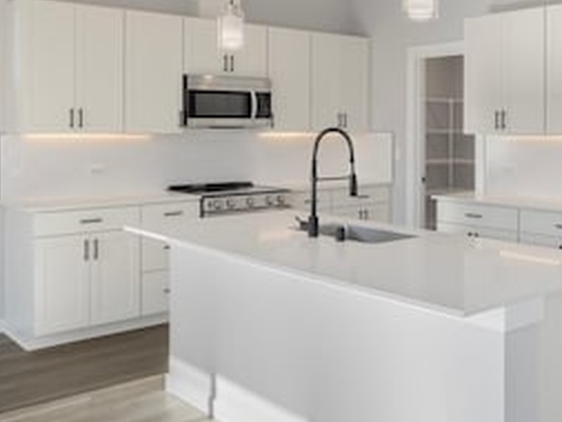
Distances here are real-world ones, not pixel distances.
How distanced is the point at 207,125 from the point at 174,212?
76 centimetres

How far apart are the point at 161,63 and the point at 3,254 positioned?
5.70 feet

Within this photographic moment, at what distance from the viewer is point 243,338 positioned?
3.76m

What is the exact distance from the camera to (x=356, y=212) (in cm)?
672

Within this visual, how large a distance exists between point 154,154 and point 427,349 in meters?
4.00

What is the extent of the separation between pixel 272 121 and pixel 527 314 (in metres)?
4.35

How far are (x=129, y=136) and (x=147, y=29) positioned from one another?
828 mm

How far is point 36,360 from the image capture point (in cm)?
508

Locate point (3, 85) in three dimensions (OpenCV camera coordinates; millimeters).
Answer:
(-1853, -859, 5648)

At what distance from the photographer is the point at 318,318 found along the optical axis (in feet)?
10.6

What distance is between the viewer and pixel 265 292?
3.58 meters

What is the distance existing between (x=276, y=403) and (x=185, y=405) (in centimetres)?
84

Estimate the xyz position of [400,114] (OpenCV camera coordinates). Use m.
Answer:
(1.08, -0.87, 6.79)

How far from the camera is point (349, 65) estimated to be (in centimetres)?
694

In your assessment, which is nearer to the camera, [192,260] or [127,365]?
[192,260]

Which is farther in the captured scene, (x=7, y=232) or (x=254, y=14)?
(x=254, y=14)

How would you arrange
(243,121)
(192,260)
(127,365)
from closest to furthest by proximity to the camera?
(192,260), (127,365), (243,121)

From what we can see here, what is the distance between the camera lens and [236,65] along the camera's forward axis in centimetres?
628

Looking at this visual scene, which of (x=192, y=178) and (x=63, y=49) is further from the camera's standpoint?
(x=192, y=178)

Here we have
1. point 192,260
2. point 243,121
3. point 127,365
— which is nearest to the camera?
point 192,260

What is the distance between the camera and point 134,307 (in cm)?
567

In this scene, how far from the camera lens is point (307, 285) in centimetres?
330

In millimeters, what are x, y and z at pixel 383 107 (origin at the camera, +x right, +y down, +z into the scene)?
(949, -948, 6991)
